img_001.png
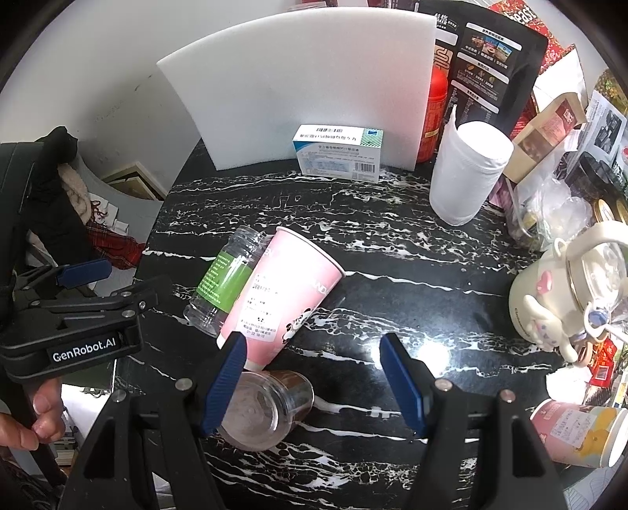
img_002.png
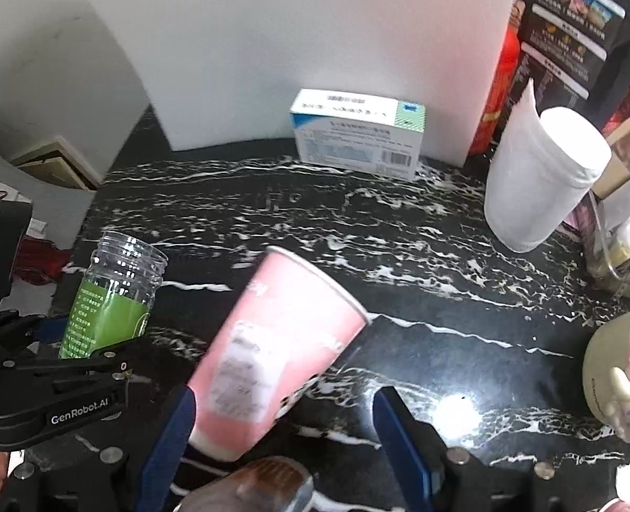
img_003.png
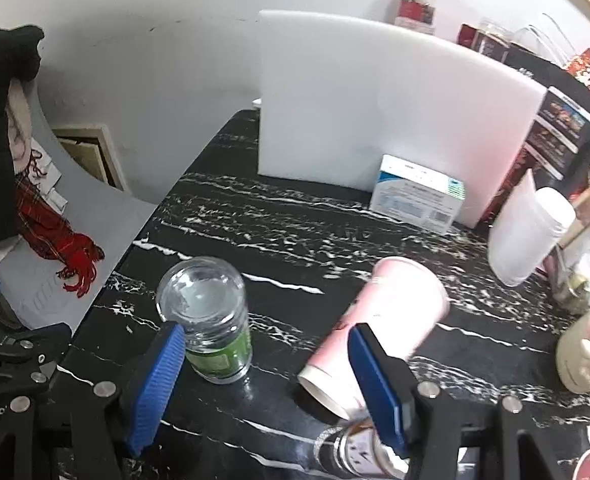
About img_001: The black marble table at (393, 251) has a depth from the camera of 29.8 cm.
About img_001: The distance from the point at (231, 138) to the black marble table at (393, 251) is 31.7 cm.
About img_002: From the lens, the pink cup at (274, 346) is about 18.6 cm away.
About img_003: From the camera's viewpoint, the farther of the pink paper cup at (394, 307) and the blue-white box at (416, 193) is the blue-white box.
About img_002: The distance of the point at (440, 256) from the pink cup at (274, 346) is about 18.1 cm.
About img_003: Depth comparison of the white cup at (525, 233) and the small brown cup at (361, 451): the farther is the white cup.
